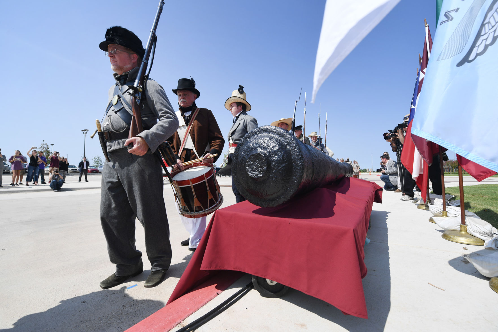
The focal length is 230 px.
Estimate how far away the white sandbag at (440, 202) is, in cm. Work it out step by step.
Endpoints: (431, 202), (448, 202)
Actual size ≈ 30.1 cm
Size in pixels = 448 − 431 = 17 px
Distance from the camera = focal length × actual size ÷ size in pixels = 230 × 30.1 ÷ 17 = 407.2 cm
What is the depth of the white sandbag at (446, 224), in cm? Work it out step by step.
Endpoints: (432, 218), (460, 218)
Actual size ≈ 35.4 cm
Size in pixels = 460 − 432 = 28 px
Distance from the camera = focal length × actual size ÷ size in pixels = 230 × 35.4 ÷ 28 = 290.8 cm
